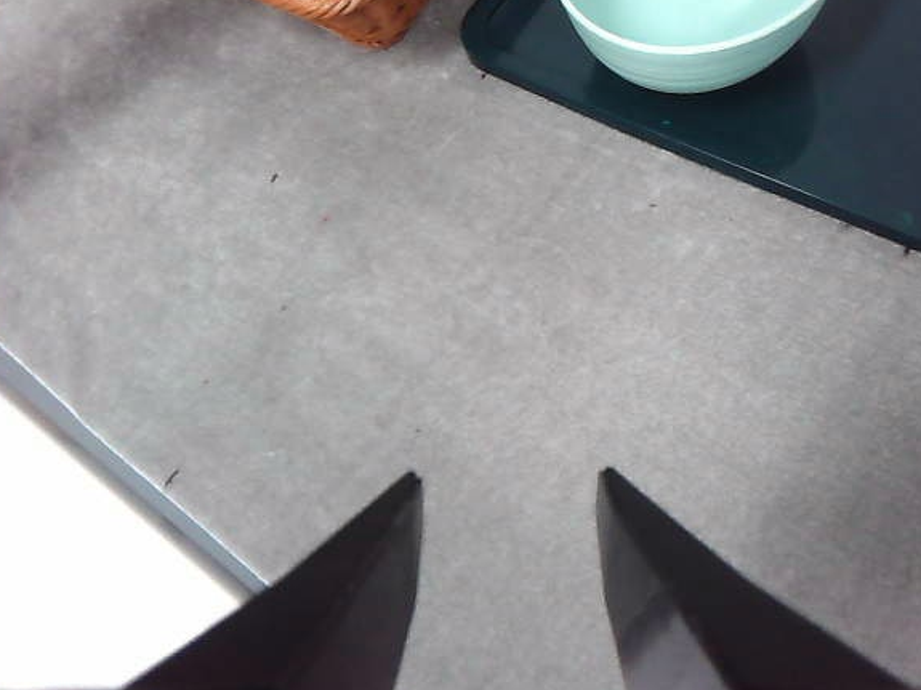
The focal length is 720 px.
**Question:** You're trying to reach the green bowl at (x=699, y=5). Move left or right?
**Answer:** Right for the green bowl at (x=699, y=5).

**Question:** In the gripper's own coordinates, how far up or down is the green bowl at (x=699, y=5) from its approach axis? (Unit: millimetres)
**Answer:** Shift 88 millimetres up.

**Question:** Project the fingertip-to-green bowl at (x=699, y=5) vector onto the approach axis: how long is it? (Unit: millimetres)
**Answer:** Roughly 280 millimetres ahead of the tips.

